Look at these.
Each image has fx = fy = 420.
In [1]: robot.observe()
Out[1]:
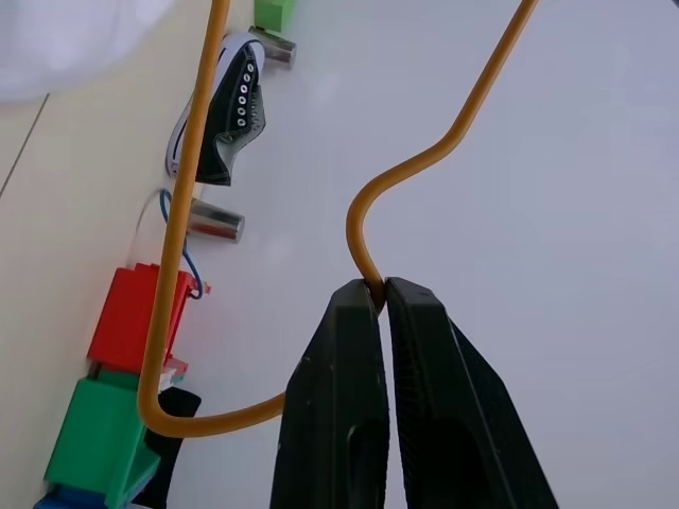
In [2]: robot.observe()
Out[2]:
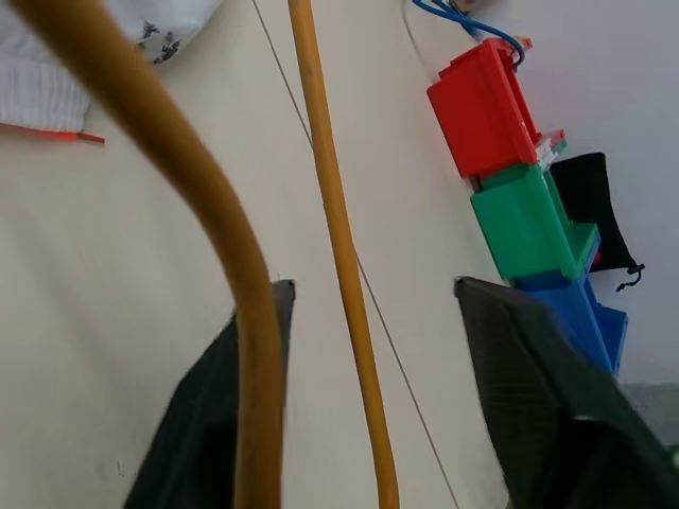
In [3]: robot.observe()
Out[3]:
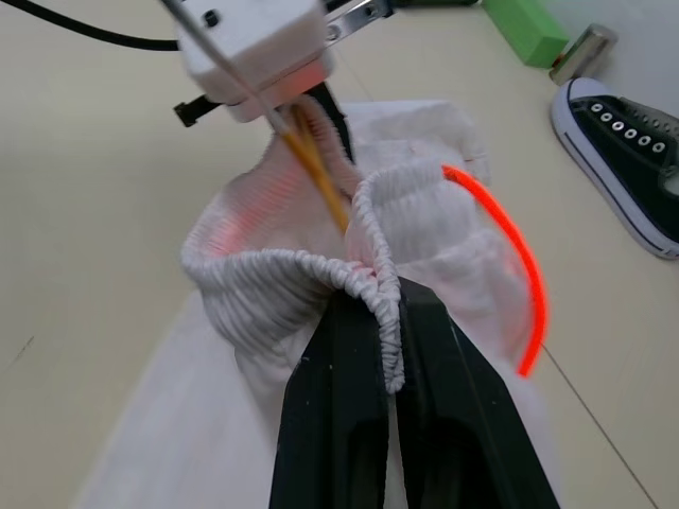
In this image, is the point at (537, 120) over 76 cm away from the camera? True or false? false
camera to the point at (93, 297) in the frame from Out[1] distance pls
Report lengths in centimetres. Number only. 46.1
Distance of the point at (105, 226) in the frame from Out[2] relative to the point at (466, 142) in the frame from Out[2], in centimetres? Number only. 40.1
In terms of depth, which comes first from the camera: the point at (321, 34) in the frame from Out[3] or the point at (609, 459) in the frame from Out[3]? point at (321, 34) in the frame from Out[3]
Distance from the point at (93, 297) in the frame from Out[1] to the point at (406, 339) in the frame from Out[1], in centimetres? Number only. 48.0
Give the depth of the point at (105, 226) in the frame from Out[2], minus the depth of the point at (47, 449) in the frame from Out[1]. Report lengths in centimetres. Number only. -26.1
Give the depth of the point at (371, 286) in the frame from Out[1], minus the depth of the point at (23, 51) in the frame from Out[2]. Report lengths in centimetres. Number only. -6.6
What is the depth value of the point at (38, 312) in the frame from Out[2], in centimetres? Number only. 16.3
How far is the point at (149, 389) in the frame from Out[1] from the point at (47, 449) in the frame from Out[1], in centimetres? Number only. 48.8
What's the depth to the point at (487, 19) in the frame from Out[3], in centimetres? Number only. 71.1
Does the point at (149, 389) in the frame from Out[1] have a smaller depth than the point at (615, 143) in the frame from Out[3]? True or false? true
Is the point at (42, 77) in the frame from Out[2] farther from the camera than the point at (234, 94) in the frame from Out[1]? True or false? false
